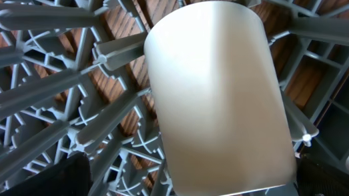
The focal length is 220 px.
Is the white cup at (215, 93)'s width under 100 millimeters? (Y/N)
Y
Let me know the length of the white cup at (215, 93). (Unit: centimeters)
about 8.4 centimeters
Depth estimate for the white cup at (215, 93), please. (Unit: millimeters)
about 91 millimeters
